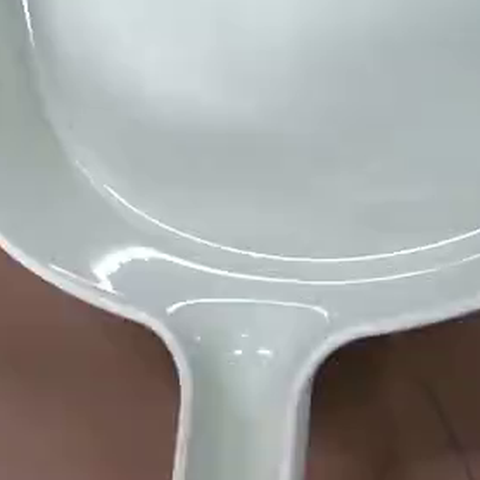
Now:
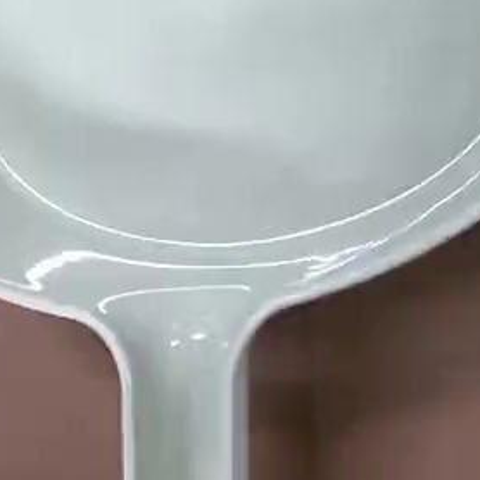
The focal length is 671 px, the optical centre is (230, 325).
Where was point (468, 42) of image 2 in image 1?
out of view
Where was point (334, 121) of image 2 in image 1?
out of view
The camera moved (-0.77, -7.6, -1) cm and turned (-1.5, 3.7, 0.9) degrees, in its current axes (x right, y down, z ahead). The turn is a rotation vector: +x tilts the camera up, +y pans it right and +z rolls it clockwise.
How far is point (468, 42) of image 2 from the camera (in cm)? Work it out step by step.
Same point in image 1: out of view, so can't triangulate
Estimated depth ~ 18.5 cm
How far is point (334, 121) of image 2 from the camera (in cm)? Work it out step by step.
Same point in image 1: out of view, so can't triangulate
Estimated depth ~ 19.8 cm
